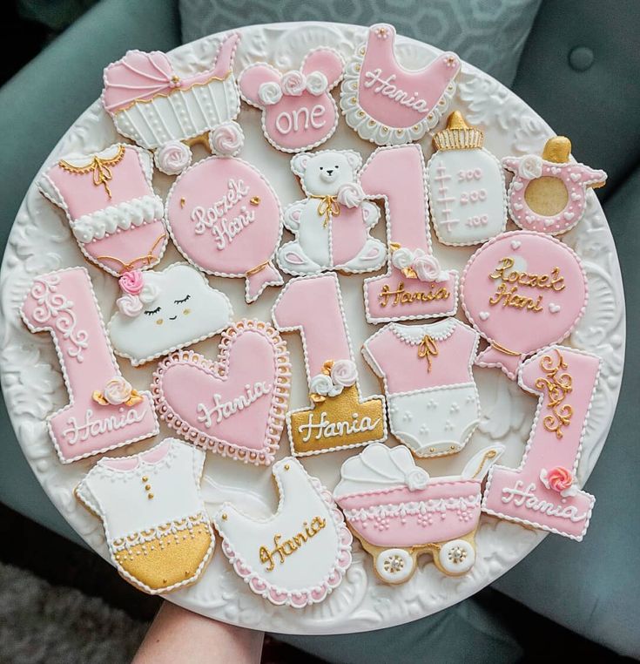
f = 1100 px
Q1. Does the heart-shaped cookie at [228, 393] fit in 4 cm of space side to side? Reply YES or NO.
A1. NO

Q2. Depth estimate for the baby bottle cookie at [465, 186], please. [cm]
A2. 55.5 cm

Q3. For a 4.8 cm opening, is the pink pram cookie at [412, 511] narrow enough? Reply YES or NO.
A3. NO

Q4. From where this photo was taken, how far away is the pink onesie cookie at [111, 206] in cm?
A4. 54.3 cm

